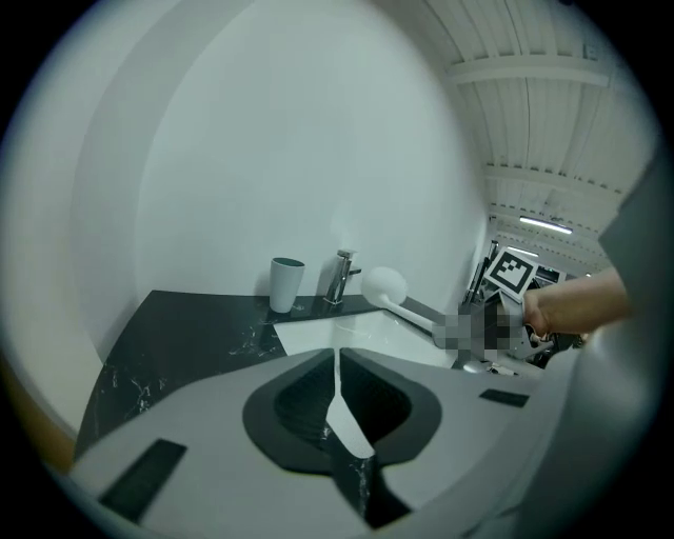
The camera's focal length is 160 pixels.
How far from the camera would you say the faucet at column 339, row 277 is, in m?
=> Roughly 0.545 metres.
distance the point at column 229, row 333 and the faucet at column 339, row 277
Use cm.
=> Somewhere around 36.7 centimetres.
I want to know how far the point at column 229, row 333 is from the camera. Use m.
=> Somewhere near 0.289 metres.
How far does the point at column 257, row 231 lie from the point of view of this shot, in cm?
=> Depth: 38.6 centimetres.
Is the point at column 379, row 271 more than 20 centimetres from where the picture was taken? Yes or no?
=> Yes
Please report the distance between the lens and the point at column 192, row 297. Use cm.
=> It's 32.9 centimetres away.
